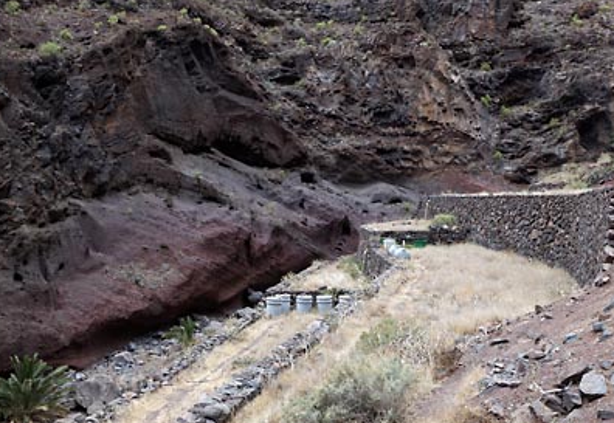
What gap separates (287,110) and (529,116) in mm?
19306

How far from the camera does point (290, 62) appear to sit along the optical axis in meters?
45.1

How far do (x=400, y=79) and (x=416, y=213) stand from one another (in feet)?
39.0

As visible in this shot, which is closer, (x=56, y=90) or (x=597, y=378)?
(x=597, y=378)

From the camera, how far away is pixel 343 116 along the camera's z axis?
142ft

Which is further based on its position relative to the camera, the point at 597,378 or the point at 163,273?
the point at 163,273

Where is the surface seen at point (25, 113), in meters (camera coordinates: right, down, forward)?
(-12.25, -4.26, 26.04)

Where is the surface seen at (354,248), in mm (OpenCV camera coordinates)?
(2905, 2270, 35384)

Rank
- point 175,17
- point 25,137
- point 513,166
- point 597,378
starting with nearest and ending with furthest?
point 597,378, point 25,137, point 175,17, point 513,166

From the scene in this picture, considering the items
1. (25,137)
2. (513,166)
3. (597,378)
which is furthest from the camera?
(513,166)

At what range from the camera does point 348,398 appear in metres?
7.12

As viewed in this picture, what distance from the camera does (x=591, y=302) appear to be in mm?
9115

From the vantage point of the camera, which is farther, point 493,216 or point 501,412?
point 493,216

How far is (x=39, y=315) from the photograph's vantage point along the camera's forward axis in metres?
21.8

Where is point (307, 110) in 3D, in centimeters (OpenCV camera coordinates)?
(9, -741, 4292)

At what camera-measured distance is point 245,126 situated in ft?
120

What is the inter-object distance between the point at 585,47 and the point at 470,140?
12.4m

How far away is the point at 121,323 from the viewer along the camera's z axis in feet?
78.6

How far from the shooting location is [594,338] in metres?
7.22

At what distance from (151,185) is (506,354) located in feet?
79.5

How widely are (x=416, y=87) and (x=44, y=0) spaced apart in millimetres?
25786

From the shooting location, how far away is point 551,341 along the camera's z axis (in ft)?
25.6

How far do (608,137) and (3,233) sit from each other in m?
39.0
